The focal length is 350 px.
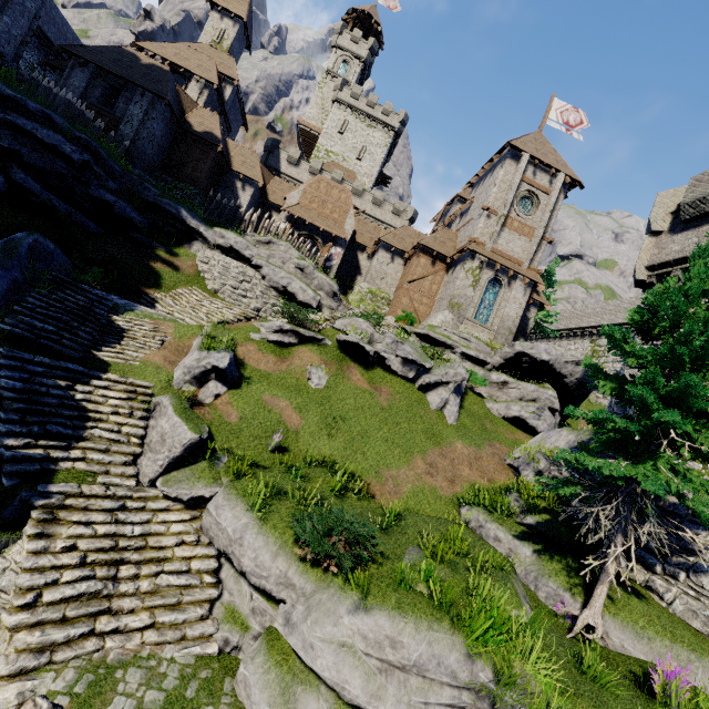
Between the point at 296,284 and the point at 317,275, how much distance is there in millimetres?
1962

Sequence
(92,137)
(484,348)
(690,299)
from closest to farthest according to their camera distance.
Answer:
(690,299), (92,137), (484,348)

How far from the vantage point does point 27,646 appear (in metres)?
6.16

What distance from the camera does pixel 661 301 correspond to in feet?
29.8

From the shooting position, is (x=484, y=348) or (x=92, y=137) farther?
(x=484, y=348)

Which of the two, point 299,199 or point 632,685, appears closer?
point 632,685

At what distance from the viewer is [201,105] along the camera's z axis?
3016 cm

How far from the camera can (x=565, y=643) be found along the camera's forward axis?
25.0 ft

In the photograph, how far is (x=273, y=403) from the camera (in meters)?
13.9

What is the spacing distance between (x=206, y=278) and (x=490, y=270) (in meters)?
20.7

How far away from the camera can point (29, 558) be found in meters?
7.04

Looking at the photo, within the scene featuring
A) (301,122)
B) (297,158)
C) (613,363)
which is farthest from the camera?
(301,122)

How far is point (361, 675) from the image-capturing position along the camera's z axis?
240 inches

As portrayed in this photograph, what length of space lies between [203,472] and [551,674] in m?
8.89

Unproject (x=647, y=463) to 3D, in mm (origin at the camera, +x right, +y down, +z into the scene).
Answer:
(6638, 2472, 8031)

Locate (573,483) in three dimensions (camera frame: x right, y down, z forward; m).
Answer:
(5.77, 3.40, 9.34)

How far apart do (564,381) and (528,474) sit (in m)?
11.2

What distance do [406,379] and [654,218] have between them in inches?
502

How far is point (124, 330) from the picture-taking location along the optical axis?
1389 cm

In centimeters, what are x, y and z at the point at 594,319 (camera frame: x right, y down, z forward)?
(2343, -341, 3462)

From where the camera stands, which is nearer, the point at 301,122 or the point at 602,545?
the point at 602,545

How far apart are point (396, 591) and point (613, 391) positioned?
773 cm

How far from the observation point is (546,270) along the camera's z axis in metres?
35.0
